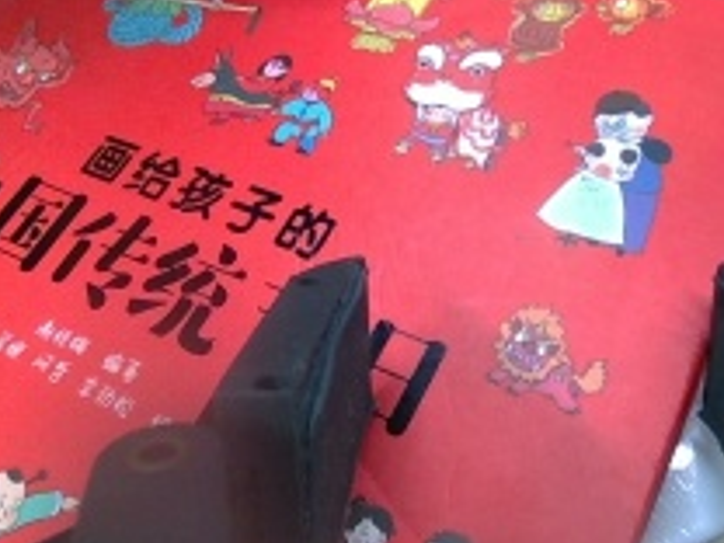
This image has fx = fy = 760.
[request] What's the depth to pixel column 502, row 321? A rough figure will do.
[reply] Around 4 in.
[request] Find the depth of pixel column 339, row 318. A rough figure will do.
[reply] Around 3 in.
[request] Give me the depth of pixel column 631, row 311. A rough figure will do.
[reply] Around 4 in.
[request] In this picture, how far from the camera is pixel column 227, row 33? A rough figure will do.
[reply] Around 6 in.
[request] What depth does the camera see pixel column 475, row 461 at? A rough figure will do.
[reply] Around 3 in.
